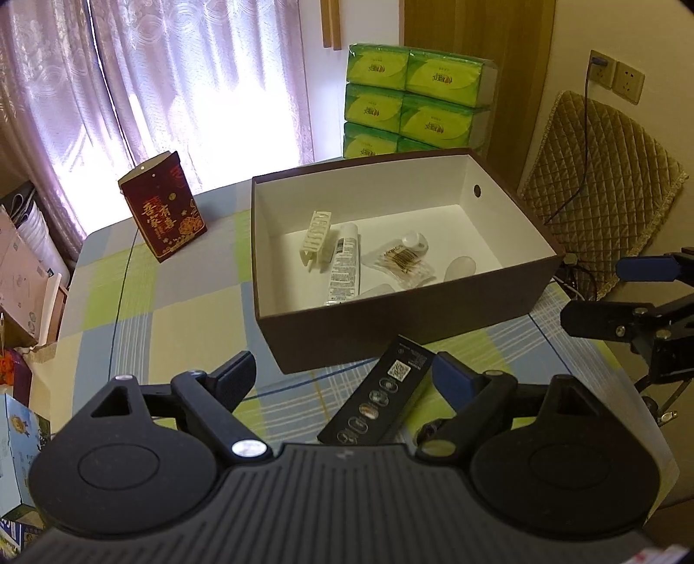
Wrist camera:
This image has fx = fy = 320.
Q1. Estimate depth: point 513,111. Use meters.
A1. 0.756

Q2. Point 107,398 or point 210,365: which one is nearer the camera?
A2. point 107,398

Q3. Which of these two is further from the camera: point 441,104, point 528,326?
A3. point 441,104

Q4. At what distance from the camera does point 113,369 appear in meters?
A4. 0.359

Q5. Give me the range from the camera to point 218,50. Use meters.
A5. 0.992

